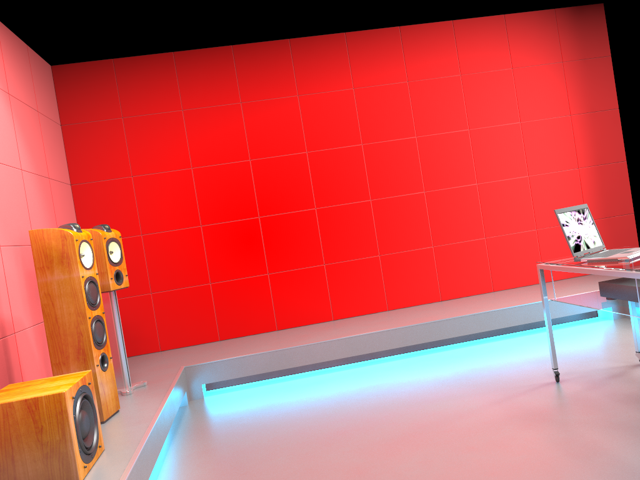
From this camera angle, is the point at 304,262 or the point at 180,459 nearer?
the point at 180,459

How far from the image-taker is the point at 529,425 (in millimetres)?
2611

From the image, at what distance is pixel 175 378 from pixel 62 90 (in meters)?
2.64

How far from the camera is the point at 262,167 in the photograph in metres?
4.81

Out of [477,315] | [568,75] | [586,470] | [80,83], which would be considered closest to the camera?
[586,470]

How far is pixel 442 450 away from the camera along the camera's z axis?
97.7 inches

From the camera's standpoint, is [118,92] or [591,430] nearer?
[591,430]

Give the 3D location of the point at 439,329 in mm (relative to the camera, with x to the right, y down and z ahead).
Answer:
(897, 671, 4176)

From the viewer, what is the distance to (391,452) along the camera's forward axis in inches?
100

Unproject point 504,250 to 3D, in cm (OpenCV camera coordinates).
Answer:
(169, 10, 508)

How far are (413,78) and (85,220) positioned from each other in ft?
10.1

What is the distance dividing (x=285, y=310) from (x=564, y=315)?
2255mm

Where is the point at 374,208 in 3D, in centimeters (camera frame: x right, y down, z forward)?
(49, -28, 493)

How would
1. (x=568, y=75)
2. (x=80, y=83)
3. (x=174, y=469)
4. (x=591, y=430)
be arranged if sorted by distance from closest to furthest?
(x=591, y=430)
(x=174, y=469)
(x=80, y=83)
(x=568, y=75)

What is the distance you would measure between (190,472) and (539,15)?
4.83 m

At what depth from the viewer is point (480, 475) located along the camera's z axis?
2198 mm

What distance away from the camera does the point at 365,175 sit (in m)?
4.92

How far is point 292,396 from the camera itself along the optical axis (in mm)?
3666

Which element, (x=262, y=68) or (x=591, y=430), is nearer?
(x=591, y=430)

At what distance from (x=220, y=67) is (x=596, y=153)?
139 inches

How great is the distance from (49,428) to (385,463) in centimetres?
138

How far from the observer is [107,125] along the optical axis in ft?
15.2

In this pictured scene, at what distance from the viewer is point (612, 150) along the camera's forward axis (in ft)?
17.1
